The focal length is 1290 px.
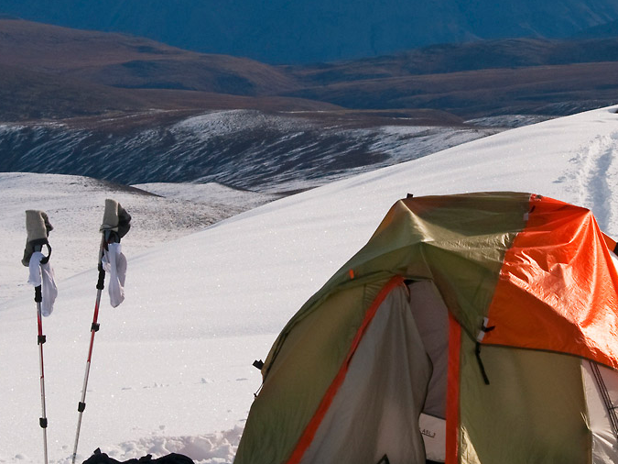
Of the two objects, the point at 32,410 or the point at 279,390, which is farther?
the point at 32,410

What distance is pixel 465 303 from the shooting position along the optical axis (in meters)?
9.34

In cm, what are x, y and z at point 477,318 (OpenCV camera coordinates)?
(121, 62, 927)

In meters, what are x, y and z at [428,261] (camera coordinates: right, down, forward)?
(0.88, 0.22, 9.53)

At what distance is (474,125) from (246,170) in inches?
572

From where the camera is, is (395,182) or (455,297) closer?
(455,297)

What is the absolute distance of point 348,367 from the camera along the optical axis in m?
9.49

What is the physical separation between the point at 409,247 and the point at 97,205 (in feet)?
126

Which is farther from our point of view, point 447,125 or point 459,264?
point 447,125

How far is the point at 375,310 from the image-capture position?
9.56 meters

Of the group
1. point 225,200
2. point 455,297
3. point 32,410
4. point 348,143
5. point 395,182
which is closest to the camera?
point 455,297

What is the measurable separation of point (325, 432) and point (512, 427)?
4.45 feet

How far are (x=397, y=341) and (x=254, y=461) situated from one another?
1.40 m

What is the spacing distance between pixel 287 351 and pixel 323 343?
1.13ft

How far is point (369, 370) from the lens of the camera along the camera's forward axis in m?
9.51

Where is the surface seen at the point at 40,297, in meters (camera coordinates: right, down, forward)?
(-2.11, 0.51, 10.26)

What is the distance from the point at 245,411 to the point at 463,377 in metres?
3.20

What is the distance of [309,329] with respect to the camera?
987 centimetres

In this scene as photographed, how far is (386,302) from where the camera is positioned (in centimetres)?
960

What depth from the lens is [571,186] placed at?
22.7 m

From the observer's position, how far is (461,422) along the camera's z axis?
30.0ft

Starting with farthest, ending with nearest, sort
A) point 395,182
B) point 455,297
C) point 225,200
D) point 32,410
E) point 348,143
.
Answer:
point 348,143
point 225,200
point 395,182
point 32,410
point 455,297

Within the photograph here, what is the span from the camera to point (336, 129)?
75799mm
